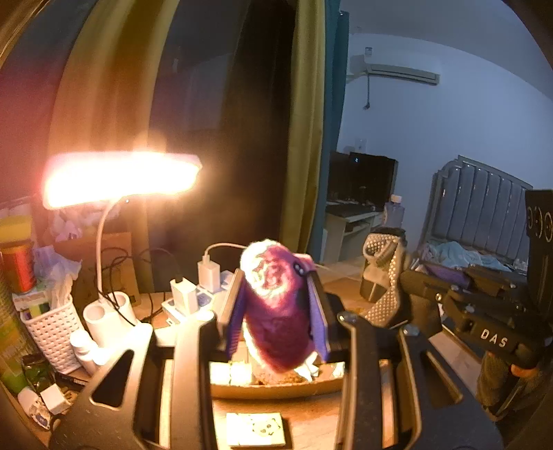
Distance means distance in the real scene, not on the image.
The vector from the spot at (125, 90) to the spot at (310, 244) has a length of 3.5 feet.
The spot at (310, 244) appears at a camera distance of 3.8 feet.
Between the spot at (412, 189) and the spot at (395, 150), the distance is 1.4 feet.
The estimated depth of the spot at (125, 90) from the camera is 1.0 feet.
